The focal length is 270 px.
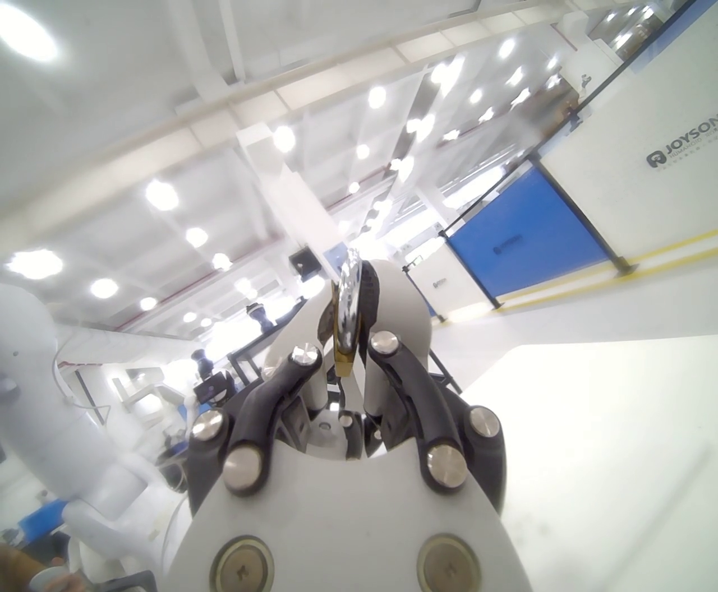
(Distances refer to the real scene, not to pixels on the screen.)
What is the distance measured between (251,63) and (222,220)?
2.323m

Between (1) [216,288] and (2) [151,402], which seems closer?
(2) [151,402]

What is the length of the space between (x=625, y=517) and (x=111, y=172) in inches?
157.04

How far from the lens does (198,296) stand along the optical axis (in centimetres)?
574.5

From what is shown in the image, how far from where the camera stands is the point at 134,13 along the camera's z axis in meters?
2.074

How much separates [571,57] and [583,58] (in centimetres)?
18.8

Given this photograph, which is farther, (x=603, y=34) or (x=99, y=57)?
(x=603, y=34)

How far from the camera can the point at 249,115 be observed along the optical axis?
9.676ft

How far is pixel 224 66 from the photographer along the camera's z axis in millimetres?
2853

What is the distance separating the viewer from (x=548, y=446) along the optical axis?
13.56 inches

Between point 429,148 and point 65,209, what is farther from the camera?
point 429,148

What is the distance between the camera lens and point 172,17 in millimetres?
2245

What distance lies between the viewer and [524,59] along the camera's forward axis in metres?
4.549

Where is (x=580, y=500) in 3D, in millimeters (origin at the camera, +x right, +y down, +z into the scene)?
(234, 222, 256)

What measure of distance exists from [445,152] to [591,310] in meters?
5.244

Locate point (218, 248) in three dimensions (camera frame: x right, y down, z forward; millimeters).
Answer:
(-2551, -706, 5003)

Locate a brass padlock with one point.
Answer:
(345, 320)

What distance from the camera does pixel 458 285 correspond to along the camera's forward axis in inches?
127.71
